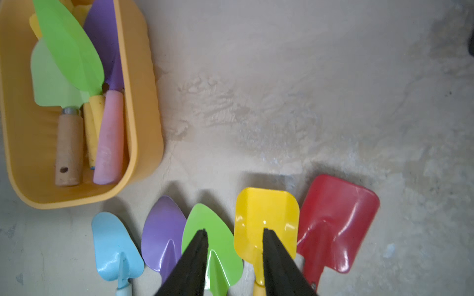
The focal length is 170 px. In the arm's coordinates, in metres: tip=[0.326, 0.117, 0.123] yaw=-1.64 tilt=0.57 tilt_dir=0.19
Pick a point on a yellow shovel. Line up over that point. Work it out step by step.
Yellow shovel: pixel (265, 209)
Going straight down, the gripper lands at: (248, 202)
Offset right in the picture ≈ 0.019 m
Offset up in the picture ≈ -0.007 m
Picture right, in the arm's axes = (cos(yaw), sin(yaw)) = (cos(-1.64), sin(-1.64)) = (-0.069, -0.998)
Picture up, in the arm's axes = (-sin(yaw), cos(yaw)) = (0.998, -0.069)
Move = offset right × picture right + offset up × picture up = 0.019 × (-0.069, -0.998) + (-0.007) × (0.998, -0.069) = (-0.008, -0.018) m
Goal = tip + move = (0.326, 0.117) + (-0.008, -0.018) = (0.318, 0.099) m
Length of the move = √((-0.008)² + (-0.018)²) = 0.01970 m
Lined up before moving (within 0.02 m)? 0.01970 < 0.02, so yes
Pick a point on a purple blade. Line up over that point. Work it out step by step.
Purple blade: pixel (101, 24)
Going straight down, the gripper lands at: (248, 202)
Offset right in the picture ≈ -0.177 m
Offset up in the picture ≈ 0.197 m
Picture right, in the arm's axes = (cos(yaw), sin(yaw)) = (cos(-1.64), sin(-1.64)) = (-0.069, -0.998)
Picture up, in the arm's axes = (-sin(yaw), cos(yaw)) = (0.998, -0.069)
Move = offset right × picture right + offset up × picture up = -0.177 × (-0.069, -0.998) + 0.197 × (0.998, -0.069) = (0.209, 0.163) m
Goal = tip + move = (0.326, 0.117) + (0.209, 0.163) = (0.535, 0.280) m
Length of the move = √(0.209² + 0.163²) = 0.265 m
Lined up before moving (within 0.02 m)? 0.265 ≥ 0.02, so no
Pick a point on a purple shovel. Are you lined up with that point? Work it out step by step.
Purple shovel: pixel (163, 228)
Going straight down, the gripper lands at: (248, 202)
Offset right in the picture ≈ -0.109 m
Offset up in the picture ≈ -0.038 m
Picture right, in the arm's axes = (cos(yaw), sin(yaw)) = (cos(-1.64), sin(-1.64)) = (-0.069, -0.998)
Picture up, in the arm's axes = (-sin(yaw), cos(yaw)) = (0.998, -0.069)
Move = offset right × picture right + offset up × picture up = -0.109 × (-0.069, -0.998) + (-0.038) × (0.998, -0.069) = (-0.030, 0.111) m
Goal = tip + move = (0.326, 0.117) + (-0.030, 0.111) = (0.296, 0.228) m
Length of the move = √((-0.030)² + 0.111²) = 0.115 m
Lined up (within 0.02 m)? 0.115 ≥ 0.02, so no
